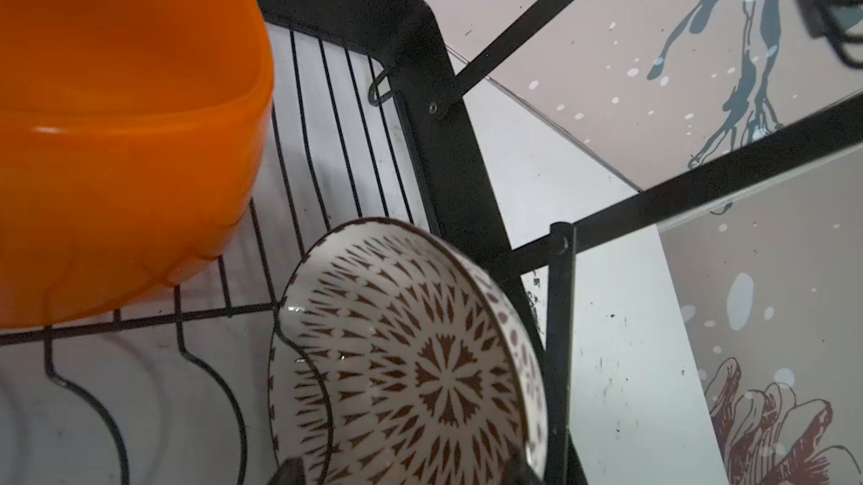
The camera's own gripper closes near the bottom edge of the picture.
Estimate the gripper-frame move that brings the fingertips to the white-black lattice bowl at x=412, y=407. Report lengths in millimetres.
Right: 4 mm, then down: 42 mm, then forward: 58 mm.
